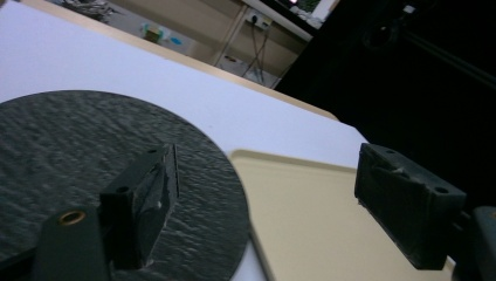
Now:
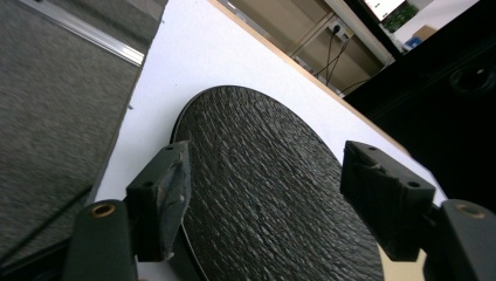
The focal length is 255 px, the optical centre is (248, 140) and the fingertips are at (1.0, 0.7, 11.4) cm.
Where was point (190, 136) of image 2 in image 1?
out of view
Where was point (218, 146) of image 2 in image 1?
[30, 153]
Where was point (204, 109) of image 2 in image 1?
[8, 119]
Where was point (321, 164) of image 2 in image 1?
[188, 144]
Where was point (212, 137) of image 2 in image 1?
[19, 145]
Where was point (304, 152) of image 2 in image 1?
[167, 137]
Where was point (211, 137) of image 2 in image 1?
[17, 145]
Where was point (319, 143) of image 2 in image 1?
[185, 125]
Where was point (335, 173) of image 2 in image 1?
[205, 149]
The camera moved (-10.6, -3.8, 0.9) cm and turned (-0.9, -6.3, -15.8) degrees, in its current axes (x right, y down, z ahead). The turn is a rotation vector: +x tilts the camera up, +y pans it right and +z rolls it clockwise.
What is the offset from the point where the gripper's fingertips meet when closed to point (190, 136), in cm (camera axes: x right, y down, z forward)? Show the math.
Match in image 1: out of view, so can't triangulate
Depth by eye ≈ 16.2 cm
Right of the camera = (x - centre x) × depth / focal length = (190 - 248) × 16.2 / 255 = -3.7 cm
Down from the camera = (y - centre y) × depth / focal length = (136 - 140) × 16.2 / 255 = -0.3 cm
Offset = (right, down, depth) - fingertips = (-3.7, -0.3, 16.2) - (1.0, 0.7, 11.4) = (-4.7, -1.0, 4.8) cm
Is that point where the fingertips would close? no
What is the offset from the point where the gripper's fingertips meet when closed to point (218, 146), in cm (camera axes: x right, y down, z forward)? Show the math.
Match in image 1: (30, 153)
Lens distortion: small
With the camera's turn undone = (30, 153) rotated by (0.9, 6.3, 15.8) degrees = (79, 97)
Parallax in x = 79 - 218 = -139 px
Pixels from centre = 79 - 248 = -169 px
Depth = (focal length × move right - pixels from centre × move ahead) / parallax = (255 × (-10.6) - (-169) × 0.9) / (-139) = (-2703 - (-152.1)) / (-139) = -2550.9 / (-139) = 18.4 cm
Right of the camera = (x - centre x) × depth / focal length = (218 - 248) × 18.4 / 255 = -2.2 cm
Down from the camera = (y - centre y) × depth / focal length = (146 - 140) × 18.4 / 255 = 0.4 cm
Offset = (right, down, depth) - fingertips = (-2.2, 0.4, 18.4) - (1.0, 0.7, 11.4) = (-3.2, -0.3, 7.0) cm
Is that point where the fingertips would close? no
